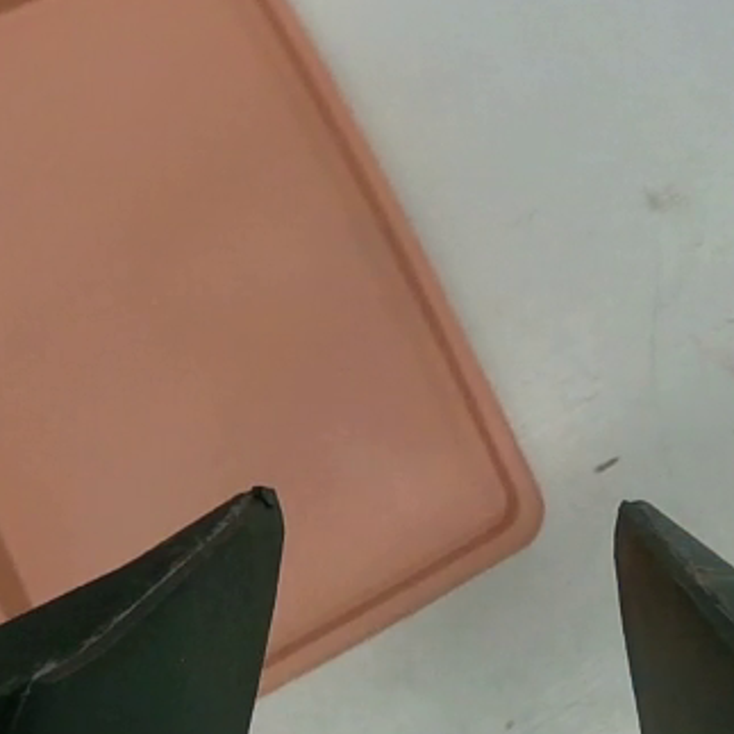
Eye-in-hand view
Question: Give me the depth of the tray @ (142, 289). In cm, please. Roughly is fine.
Answer: I'd say 40 cm.

Question: gripper has to go left to reach the tray? True or false?
Answer: true

